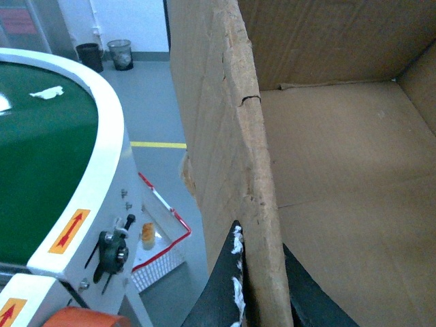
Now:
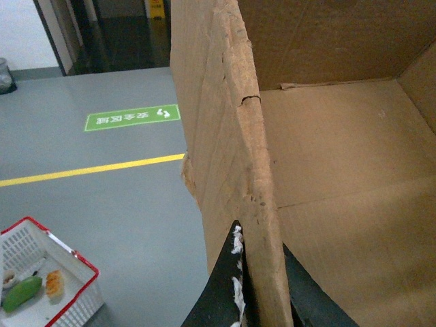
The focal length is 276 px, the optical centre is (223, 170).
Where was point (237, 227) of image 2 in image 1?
on the gripper
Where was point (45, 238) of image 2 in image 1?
[148, 193]
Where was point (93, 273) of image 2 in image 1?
[185, 232]
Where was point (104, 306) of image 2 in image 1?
[184, 264]
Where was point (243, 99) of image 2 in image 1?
moved
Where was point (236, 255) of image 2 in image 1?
on the gripper
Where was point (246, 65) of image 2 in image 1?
moved
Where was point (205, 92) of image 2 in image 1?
moved
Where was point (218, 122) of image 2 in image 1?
moved
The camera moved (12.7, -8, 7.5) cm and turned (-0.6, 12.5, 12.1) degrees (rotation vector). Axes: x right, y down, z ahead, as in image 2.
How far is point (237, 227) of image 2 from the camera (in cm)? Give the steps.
In image 1: it moves with the camera, so can't triangulate
Depth by eye ~ 8.2 cm
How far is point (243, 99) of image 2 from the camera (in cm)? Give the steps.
In image 1: it moved, so can't triangulate
Depth by eye ~ 8.4 cm
